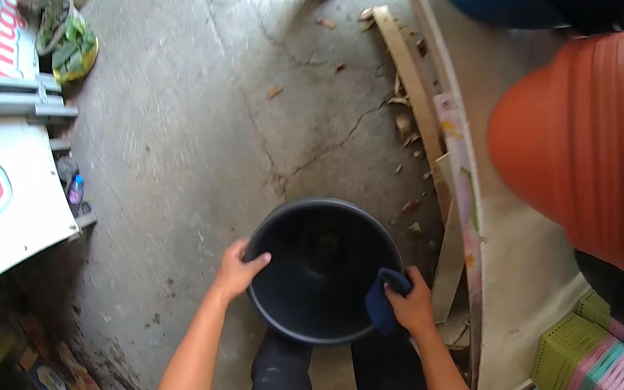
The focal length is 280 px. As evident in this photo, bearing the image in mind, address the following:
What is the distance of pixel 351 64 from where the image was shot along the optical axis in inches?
31.68

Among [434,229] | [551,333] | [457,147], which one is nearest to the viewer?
[457,147]

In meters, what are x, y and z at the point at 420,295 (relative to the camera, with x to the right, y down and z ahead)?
(0.184, 0.170, 0.425)

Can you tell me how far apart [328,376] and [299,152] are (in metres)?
0.899

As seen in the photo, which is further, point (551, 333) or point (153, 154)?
point (153, 154)

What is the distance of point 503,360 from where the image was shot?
508mm

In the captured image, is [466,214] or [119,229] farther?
[119,229]

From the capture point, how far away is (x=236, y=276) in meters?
0.467

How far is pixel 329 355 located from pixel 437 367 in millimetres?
744

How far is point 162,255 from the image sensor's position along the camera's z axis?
0.882 meters

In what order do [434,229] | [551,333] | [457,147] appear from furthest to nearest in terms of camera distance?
1. [434,229]
2. [551,333]
3. [457,147]

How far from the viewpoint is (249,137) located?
0.832 meters

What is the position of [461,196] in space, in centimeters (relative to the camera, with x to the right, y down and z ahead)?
(27.4, -0.2, 45.8)

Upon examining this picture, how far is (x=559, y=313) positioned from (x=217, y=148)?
3.859 feet

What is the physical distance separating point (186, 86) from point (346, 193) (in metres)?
0.634

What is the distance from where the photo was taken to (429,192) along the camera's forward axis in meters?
0.899

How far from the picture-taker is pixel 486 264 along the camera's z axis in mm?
441

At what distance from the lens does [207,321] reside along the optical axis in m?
0.392

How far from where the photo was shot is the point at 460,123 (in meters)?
0.402

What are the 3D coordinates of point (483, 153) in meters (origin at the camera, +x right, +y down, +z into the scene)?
(0.285, -0.077, 0.398)

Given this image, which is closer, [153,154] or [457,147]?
[457,147]

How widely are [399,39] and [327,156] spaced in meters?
0.453

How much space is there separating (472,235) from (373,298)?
0.226m
